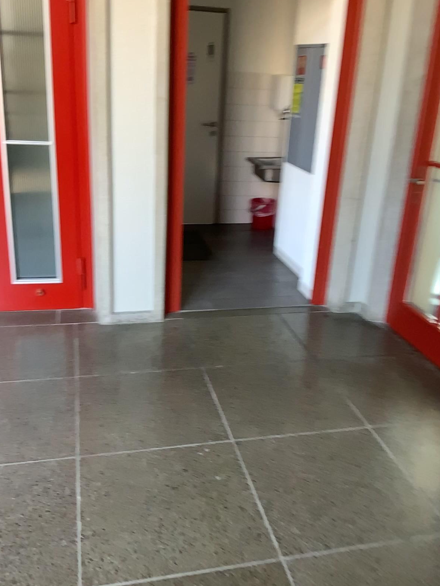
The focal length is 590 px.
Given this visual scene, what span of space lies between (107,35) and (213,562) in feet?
8.67

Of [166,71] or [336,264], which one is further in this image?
[336,264]

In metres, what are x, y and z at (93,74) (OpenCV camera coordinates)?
(-0.72, -1.24, 3.38)

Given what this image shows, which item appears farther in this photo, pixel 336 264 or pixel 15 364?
pixel 336 264

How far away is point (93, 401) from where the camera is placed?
2905 mm

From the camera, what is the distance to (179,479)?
240 centimetres

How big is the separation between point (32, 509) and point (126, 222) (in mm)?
1873

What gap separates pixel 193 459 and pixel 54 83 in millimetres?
2314

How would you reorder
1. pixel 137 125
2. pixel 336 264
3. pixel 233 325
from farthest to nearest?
pixel 336 264 > pixel 233 325 > pixel 137 125

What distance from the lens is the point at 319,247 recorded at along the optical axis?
13.4 feet

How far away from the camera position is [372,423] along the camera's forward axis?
112 inches

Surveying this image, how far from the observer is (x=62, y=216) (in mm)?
3753

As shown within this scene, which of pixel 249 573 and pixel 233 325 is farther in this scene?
pixel 233 325

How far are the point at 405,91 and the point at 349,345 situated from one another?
5.11 ft

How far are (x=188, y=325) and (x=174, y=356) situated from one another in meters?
0.42

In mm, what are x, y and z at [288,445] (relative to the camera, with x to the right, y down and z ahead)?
(306, 681, 2645)

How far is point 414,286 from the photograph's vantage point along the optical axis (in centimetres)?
374

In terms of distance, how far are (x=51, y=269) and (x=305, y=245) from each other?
73.4 inches

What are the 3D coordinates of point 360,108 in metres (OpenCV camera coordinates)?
(0.91, -1.19, 3.79)

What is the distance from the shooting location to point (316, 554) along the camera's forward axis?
207 centimetres

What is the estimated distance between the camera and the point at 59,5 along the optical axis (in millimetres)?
3326

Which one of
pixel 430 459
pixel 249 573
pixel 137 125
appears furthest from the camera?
pixel 137 125

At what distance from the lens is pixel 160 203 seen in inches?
144
